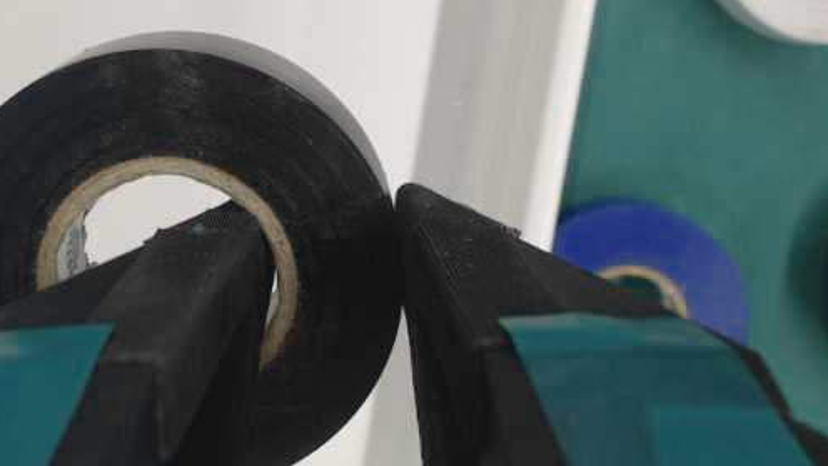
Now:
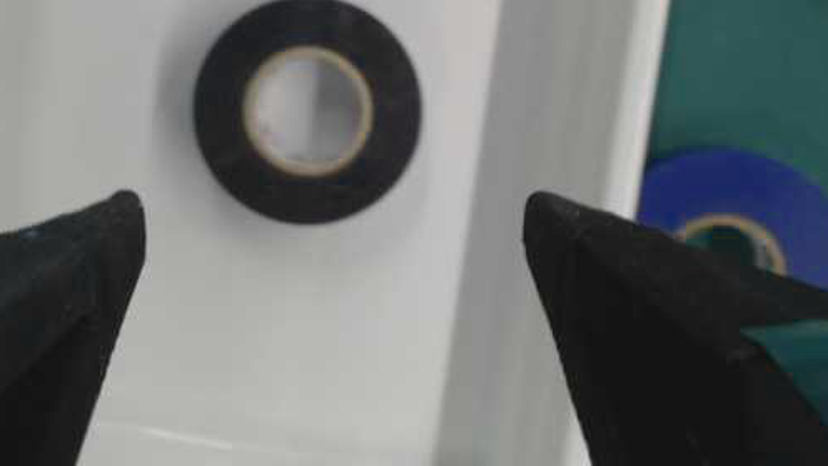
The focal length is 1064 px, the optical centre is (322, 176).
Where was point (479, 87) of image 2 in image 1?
[410, 138]
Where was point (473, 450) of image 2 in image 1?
out of view
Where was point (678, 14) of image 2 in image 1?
[597, 75]
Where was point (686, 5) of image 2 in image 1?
[605, 67]
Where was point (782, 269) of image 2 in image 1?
[684, 317]
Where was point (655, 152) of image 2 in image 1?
[572, 203]
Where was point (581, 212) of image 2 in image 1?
on the gripper
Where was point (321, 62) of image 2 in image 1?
hidden
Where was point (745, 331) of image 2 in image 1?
on the gripper
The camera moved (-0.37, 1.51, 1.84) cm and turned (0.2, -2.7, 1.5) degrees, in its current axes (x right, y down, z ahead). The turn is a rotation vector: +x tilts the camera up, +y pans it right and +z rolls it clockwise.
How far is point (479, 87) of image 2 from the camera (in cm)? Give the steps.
Same point in image 1: (410, 138)
Lens distortion: small
Without the rotation = (410, 138) rotated by (-0.2, 2.7, -1.5) degrees = (460, 139)
Parallax in y = 139 - 87 = 52 px
Pixels from centre = 139 - 176 = -37 px
Depth = (focal length × move down - pixels from centre × move ahead) / parallax = (1064 × 1.51 - (-37) × 1.84) / 52 = (1606.64 - (-68.08)) / 52 = 1674.72 / 52 = 32.2 cm
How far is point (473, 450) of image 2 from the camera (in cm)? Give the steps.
Same point in image 1: out of view, so can't triangulate
Depth by eye ≈ 33.3 cm
